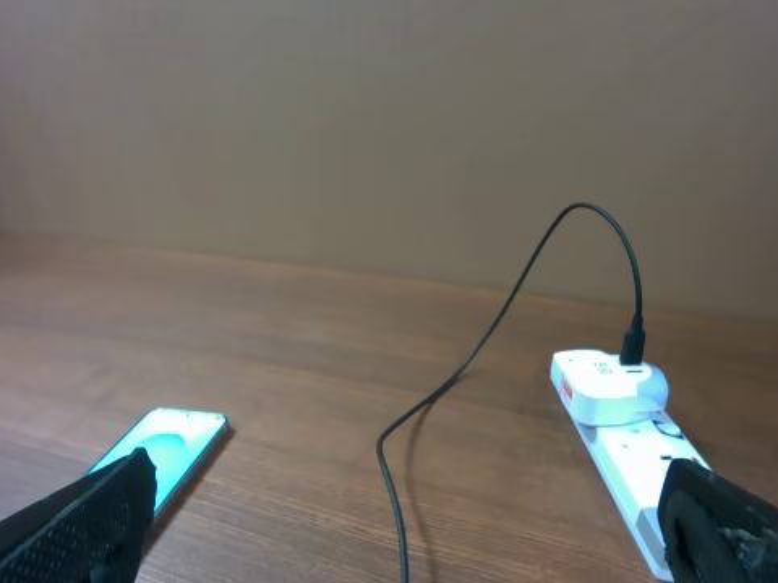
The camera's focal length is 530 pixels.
how much to nudge the hand left or right for the white adapter seen at (613, 394)
Give it in cm.
Answer:
13.7 cm to the right
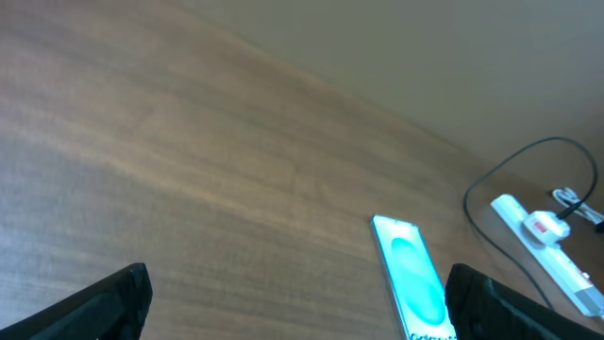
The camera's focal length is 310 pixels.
how much to nudge the hand left or right for the rectangular teal-screened phone seen at (416, 286)
Give it in cm.
Answer:
11.4 cm to the right
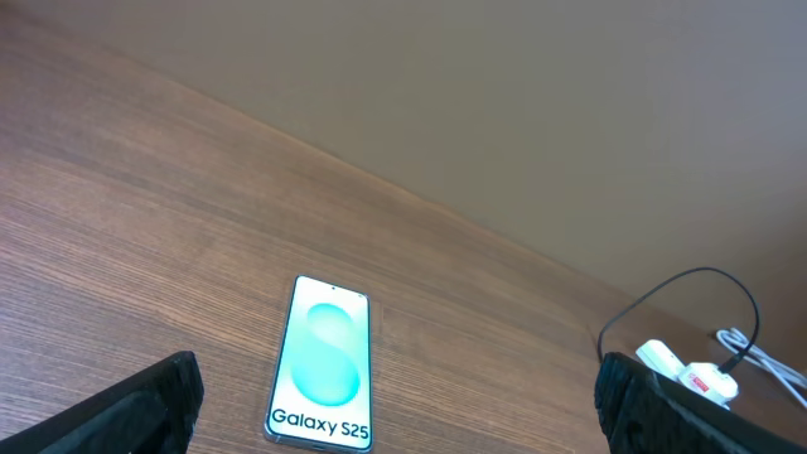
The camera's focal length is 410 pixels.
how much to nudge the hand left or right for the phone seen at (320, 401)
Give it in cm.
Answer:
5.5 cm to the left
